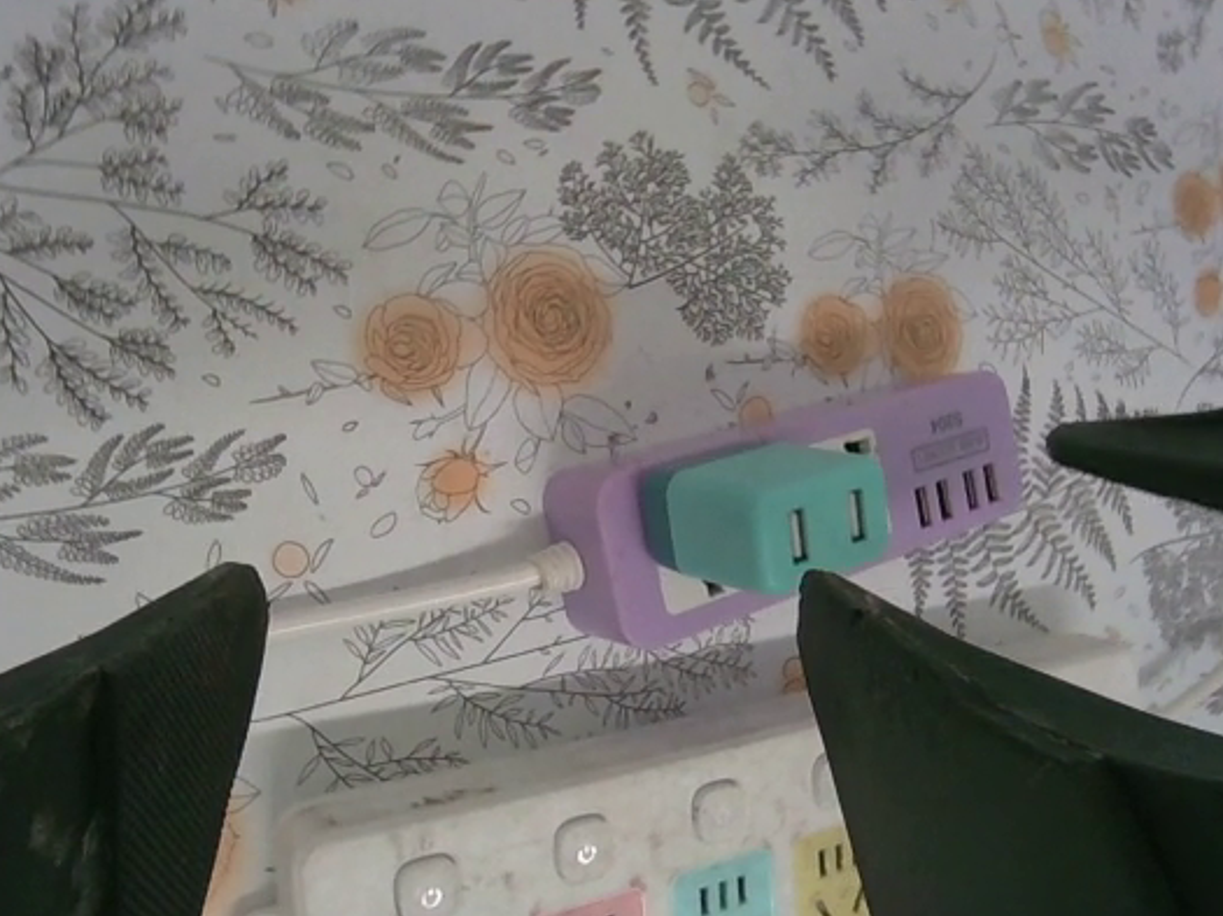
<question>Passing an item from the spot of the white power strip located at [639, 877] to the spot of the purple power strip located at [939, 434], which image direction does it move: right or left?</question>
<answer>right</answer>
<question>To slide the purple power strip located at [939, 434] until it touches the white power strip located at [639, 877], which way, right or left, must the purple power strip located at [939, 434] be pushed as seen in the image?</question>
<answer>left</answer>
